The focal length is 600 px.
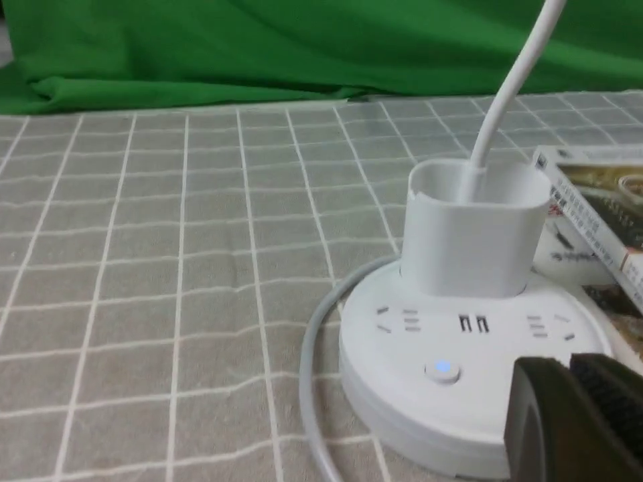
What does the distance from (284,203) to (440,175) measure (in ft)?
0.525

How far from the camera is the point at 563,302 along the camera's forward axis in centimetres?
31.9

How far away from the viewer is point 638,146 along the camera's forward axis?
0.446 metres

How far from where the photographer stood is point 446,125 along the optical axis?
1.844ft

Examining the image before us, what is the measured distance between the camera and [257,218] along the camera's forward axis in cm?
43.0

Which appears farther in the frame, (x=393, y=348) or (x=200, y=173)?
(x=200, y=173)

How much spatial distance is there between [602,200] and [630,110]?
26.5 cm

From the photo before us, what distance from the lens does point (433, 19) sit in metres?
0.597

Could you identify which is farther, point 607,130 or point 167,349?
point 607,130

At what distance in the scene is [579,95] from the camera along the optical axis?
0.625 m

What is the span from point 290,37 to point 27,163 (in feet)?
0.886

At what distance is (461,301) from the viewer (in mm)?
316

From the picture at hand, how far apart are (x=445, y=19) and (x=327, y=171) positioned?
0.229 meters

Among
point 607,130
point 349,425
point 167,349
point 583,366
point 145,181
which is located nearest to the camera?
point 583,366

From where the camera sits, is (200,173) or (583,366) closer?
(583,366)

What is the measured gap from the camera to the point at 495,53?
0.612m

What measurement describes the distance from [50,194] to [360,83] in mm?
317

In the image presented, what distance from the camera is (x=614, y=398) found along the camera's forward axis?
98mm

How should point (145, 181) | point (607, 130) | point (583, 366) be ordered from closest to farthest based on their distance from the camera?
point (583, 366) < point (145, 181) < point (607, 130)

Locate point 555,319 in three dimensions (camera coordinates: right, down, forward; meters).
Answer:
(0.120, 0.040, 0.307)

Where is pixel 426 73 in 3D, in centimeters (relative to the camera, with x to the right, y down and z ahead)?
(10.8, -17.2, 62.2)

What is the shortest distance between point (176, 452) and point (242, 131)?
0.341 metres

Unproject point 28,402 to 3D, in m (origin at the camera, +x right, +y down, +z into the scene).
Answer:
(-0.139, 0.077, 0.292)
